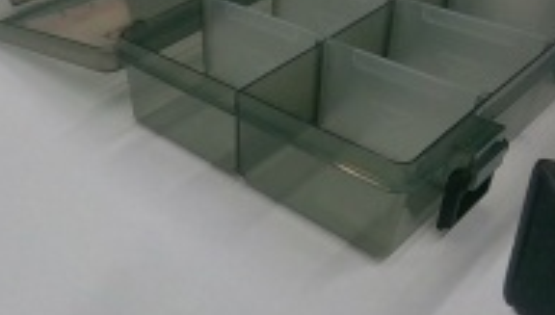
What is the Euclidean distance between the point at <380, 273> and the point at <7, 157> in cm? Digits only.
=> 15.7
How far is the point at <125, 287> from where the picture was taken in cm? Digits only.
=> 19.5
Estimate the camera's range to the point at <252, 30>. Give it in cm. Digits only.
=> 26.5
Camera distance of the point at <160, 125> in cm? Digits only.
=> 26.2
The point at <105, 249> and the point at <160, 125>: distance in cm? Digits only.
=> 7.0
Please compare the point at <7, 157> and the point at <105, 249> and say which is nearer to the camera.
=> point at <105, 249>
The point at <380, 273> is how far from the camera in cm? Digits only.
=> 20.6
